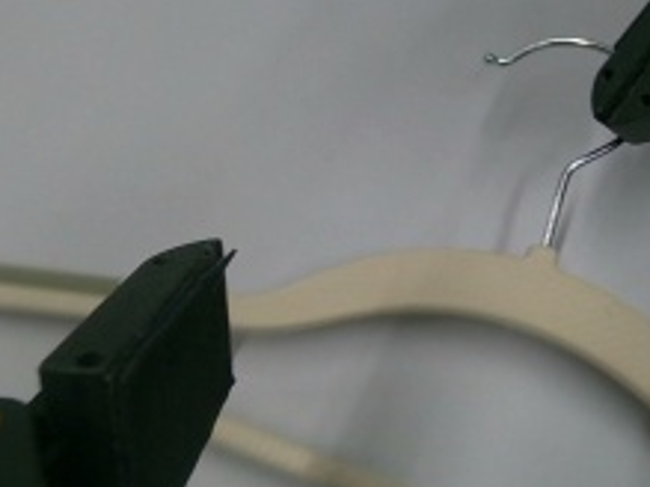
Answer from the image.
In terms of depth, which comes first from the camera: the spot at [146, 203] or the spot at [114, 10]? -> The spot at [146, 203]
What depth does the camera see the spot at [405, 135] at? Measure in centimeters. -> 21.4 cm
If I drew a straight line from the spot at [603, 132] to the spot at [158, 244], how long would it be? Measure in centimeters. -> 14.8 cm
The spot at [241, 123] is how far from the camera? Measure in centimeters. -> 22.1 cm
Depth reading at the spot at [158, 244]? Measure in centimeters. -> 19.4 cm
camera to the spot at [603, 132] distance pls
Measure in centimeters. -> 21.0 cm
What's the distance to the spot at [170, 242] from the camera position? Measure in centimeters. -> 19.5 cm
